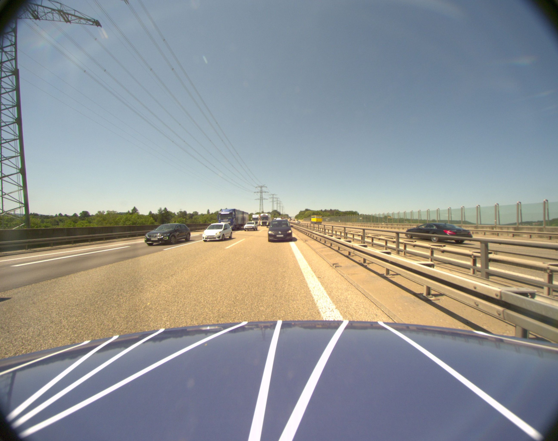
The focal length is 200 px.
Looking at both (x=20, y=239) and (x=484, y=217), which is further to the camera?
(x=484, y=217)

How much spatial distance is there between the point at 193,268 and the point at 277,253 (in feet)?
13.3

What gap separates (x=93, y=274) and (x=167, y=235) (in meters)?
7.22

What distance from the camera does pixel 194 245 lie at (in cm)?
1442

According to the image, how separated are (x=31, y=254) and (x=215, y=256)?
11.9 metres

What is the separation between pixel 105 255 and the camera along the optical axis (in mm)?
10746

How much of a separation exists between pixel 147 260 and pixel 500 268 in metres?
12.0

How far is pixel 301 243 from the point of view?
13804 mm

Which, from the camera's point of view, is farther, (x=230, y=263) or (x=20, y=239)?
(x=20, y=239)

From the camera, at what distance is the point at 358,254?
17.3 feet

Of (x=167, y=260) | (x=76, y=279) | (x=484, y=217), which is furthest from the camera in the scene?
(x=484, y=217)

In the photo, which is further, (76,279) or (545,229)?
(545,229)

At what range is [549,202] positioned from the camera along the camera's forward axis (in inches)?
692

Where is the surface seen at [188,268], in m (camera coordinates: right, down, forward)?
(-3.35, 1.68, 7.18)

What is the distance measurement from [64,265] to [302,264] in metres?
10.1

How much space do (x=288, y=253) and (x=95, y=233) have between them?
1868 cm

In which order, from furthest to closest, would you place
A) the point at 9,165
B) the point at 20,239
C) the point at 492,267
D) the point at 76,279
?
1. the point at 9,165
2. the point at 20,239
3. the point at 76,279
4. the point at 492,267

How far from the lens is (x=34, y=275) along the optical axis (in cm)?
673

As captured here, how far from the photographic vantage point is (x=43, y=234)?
1372cm

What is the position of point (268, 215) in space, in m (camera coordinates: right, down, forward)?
(-3.59, -2.23, 61.32)

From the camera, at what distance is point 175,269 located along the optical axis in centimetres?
703

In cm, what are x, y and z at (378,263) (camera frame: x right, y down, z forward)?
(217, 90, 431)

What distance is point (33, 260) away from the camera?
396 inches
